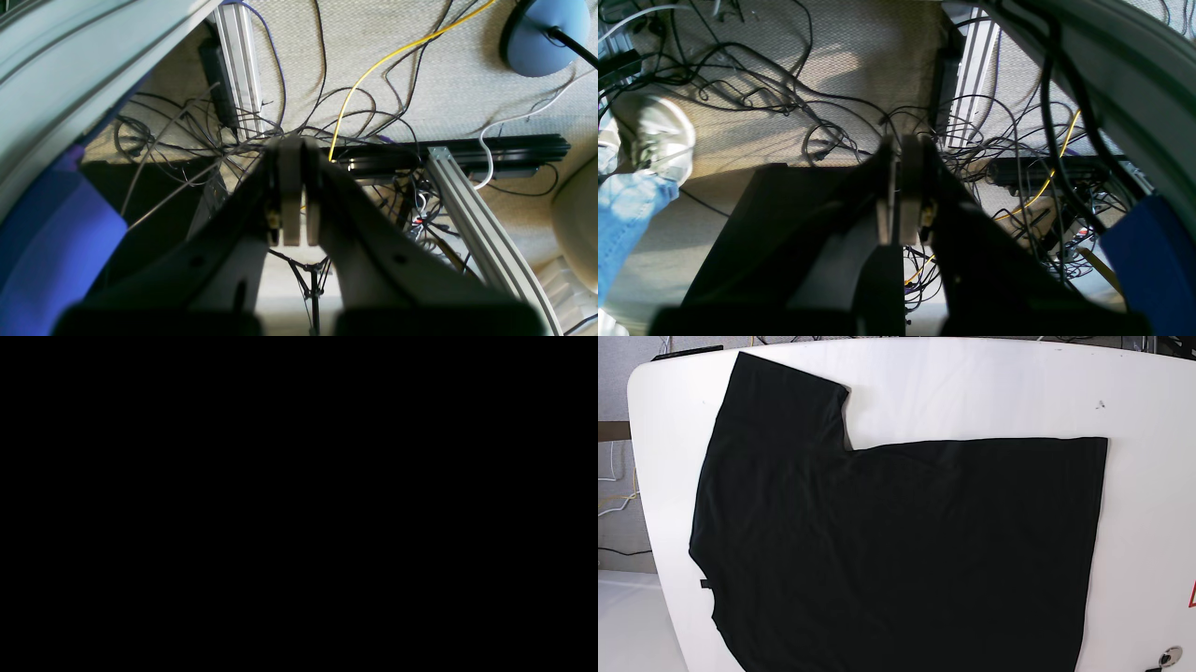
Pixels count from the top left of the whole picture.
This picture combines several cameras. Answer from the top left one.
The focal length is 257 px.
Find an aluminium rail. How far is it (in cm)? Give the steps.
Pixel: (471, 214)
Edge pixels: (473, 257), (506, 234)
Span in the image = sqrt((506 - 473)^2 + (257 - 234)^2) = 40 px
Physical span ≈ 7.9 cm
Depth = focal length * physical span / span in the image = 257 * 7.9 / 40 = 50.8 cm
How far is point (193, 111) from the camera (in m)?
0.644
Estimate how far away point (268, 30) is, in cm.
51.8
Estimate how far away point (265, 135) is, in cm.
67.3
